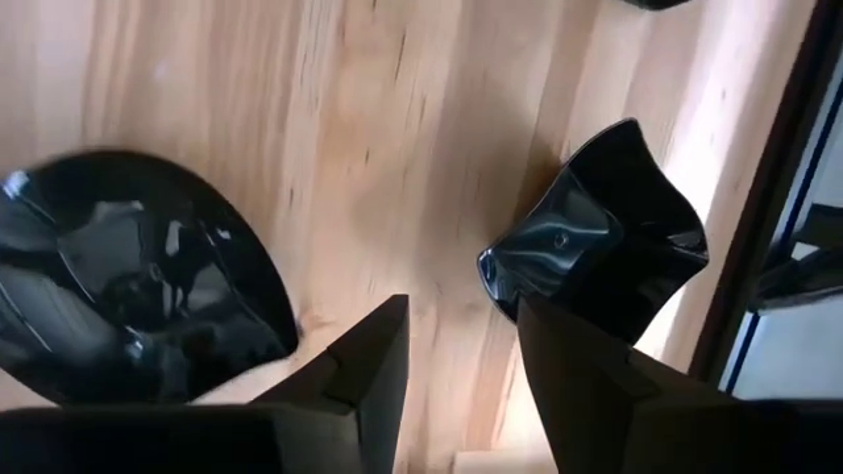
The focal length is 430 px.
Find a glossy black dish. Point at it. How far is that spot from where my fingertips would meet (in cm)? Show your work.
Where the fingertips would meet: pixel (470, 310), depth ~ 10.9 cm
Glossy black dish: pixel (603, 250), depth ~ 19.0 cm
Forward = object depth - fingertip depth = 19.0 - 10.9 = 8.1 cm
Right of the fingertips ~ 6.8 cm
Down from the fingertips ~ -1.3 cm
Distance = sqrt(forward**2 + right**2 + down**2) = sqrt(8.1**2 + 6.8**2 + (-1.3)**2) = 10.7 cm
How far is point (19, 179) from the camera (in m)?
0.135
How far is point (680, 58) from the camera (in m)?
0.197
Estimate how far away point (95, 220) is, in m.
0.143
